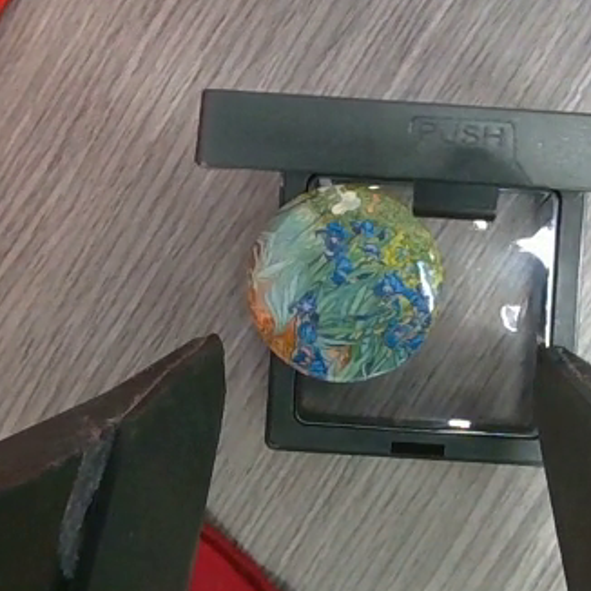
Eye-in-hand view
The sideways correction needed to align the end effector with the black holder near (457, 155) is 0.011 m right.
